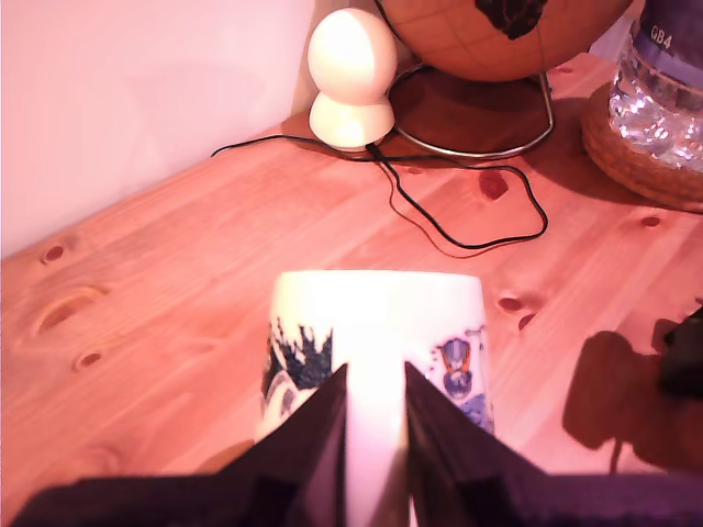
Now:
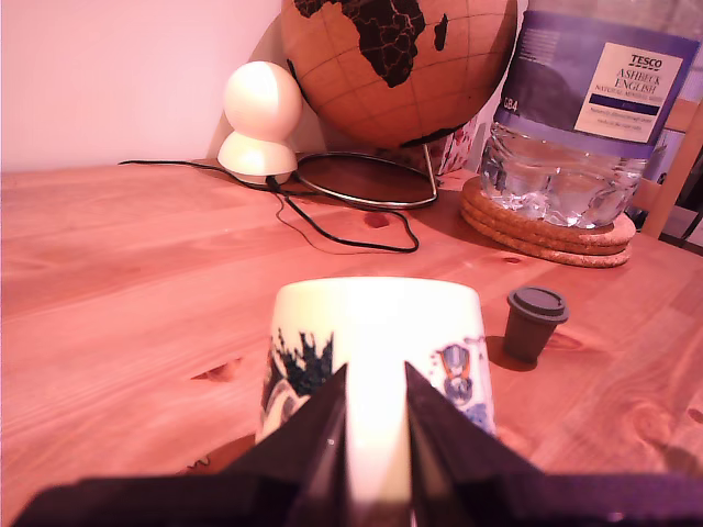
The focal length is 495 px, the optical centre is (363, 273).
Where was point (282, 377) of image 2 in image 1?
moved
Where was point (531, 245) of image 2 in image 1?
[671, 197]
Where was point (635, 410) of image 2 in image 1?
out of view
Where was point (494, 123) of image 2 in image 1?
[636, 51]
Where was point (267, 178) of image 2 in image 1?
[367, 146]
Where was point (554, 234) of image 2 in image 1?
[699, 186]
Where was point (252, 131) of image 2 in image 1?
[345, 96]
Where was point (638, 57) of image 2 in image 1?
out of view
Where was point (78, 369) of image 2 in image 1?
hidden
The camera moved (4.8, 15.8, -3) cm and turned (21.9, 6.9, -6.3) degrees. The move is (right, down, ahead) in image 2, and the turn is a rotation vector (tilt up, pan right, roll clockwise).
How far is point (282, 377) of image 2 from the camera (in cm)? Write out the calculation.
Same point in image 1: it moved, so can't triangulate
Depth by eye ≈ 14.7 cm
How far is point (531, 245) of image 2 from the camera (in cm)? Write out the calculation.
Same point in image 1: (671, 197)
Lens distortion: small
Without the rotation = (671, 197) rotated by (-21.9, -6.9, 6.3) degrees = (596, 418)
Shift in y = 418 - 245 = 173 px
Pixels from centre = 418 - 273 = 145 px
Depth = (focal length * move down - pixels from centre * move ahead) / shift = (495 * 15.8 - 145 * (-3)) / 173 = (7821 - (-435)) / 173 = 8256 / 173 = 47.7 cm
